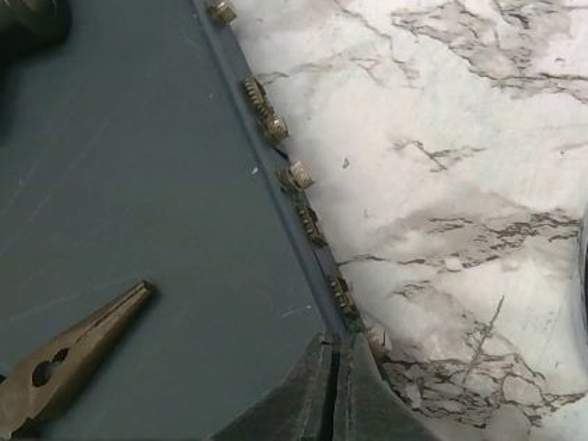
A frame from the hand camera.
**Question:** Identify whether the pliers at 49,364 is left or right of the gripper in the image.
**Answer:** Left

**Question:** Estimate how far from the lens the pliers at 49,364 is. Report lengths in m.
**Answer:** About 0.177 m

